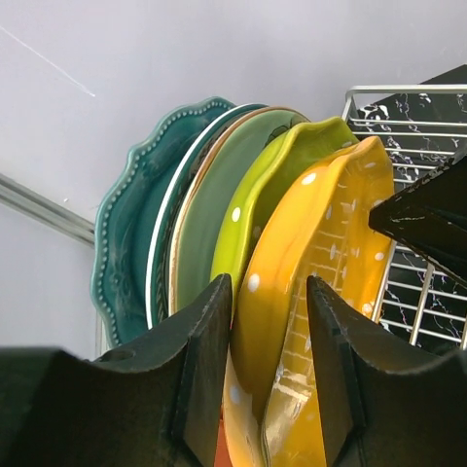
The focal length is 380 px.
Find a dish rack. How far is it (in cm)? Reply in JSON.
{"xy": [442, 316], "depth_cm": 45.9}
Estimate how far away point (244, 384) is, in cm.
15.5
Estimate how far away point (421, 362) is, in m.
0.07
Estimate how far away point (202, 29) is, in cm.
46.0
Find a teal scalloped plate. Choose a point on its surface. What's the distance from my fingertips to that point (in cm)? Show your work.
Where the fingertips would meet: pixel (272, 286), depth ~ 14.9 cm
Teal scalloped plate: pixel (130, 206), depth ~ 21.1 cm
Ahead = object depth - fingertip depth = 21.1 - 14.9 = 6.2 cm
Right of the fingertips ~ -8.0 cm
Down from the fingertips ~ -3.6 cm
Distance = sqrt(ahead**2 + right**2 + down**2) = sqrt(6.2**2 + (-8.0)**2 + (-3.6)**2) = 10.7 cm
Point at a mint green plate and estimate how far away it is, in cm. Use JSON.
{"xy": [193, 255], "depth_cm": 18.1}
